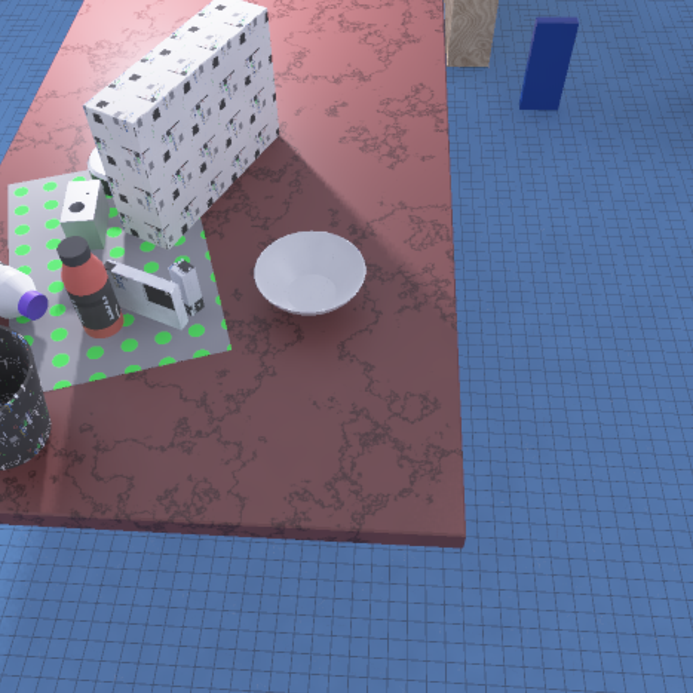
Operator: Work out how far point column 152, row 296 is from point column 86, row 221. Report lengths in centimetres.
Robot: Approximately 14.8 centimetres.
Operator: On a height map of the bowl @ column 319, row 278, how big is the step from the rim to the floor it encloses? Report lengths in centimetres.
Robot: Approximately 3.7 centimetres.
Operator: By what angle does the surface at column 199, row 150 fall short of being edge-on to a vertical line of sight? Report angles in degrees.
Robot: Approximately 0 degrees.
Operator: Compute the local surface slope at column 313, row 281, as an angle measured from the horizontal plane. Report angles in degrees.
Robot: Approximately 2 degrees.
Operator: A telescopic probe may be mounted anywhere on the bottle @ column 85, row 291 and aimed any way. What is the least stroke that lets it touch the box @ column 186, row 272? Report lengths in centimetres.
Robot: Approximately 6.2 centimetres.
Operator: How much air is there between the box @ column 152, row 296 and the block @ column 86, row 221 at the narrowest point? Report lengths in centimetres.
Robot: Approximately 8.5 centimetres.
